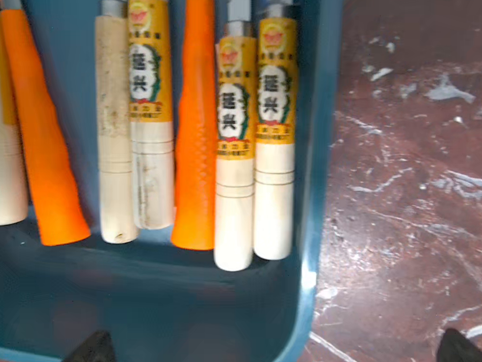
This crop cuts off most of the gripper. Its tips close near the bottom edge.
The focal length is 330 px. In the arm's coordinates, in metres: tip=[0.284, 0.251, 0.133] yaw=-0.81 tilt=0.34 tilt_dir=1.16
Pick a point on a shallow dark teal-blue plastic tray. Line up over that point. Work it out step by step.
Shallow dark teal-blue plastic tray: at (311, 176)
Where the gripper would land: (291, 265)
Gap right in the picture ~ 0.008 m
Gap up in the picture ~ 0.039 m
Picture right, in the arm's axes = (cos(yaw), sin(yaw)) = (cos(-0.81), sin(-0.81)) = (0.689, -0.724)
Picture up, in the arm's axes = (-sin(yaw), cos(yaw)) = (0.724, 0.689)
Move = gap right * picture right + gap up * picture up = 0.008 * (0.689, -0.724) + 0.039 * (0.724, 0.689) = (0.034, 0.021) m
New position = tip + move = (0.284, 0.251) + (0.034, 0.021) = (0.318, 0.272) m
Distance to move = sqrt(0.034**2 + 0.021**2) = 0.040 m
Lined up already (within 0.02 m)? 0.040 >= 0.02, so no
